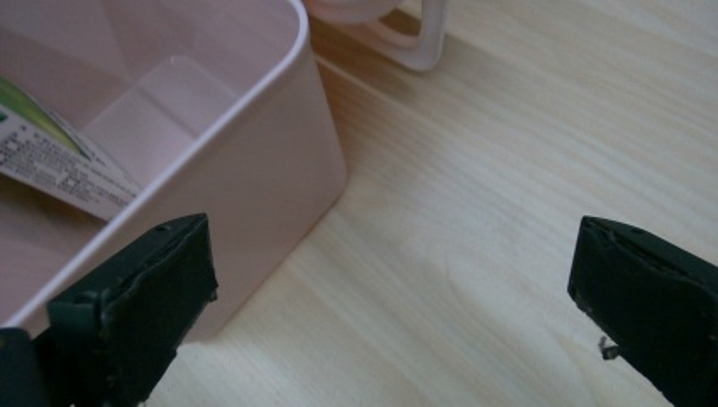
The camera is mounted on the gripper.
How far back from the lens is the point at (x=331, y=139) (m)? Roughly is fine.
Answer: Approximately 0.19 metres.
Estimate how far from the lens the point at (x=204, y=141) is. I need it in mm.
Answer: Approximately 116 millimetres.
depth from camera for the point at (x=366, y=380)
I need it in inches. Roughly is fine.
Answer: Approximately 8 inches.
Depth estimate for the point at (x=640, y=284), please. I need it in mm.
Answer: Approximately 70 millimetres.
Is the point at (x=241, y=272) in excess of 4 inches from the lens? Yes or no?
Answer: Yes.
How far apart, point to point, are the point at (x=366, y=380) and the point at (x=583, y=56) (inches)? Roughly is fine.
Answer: Approximately 10 inches.
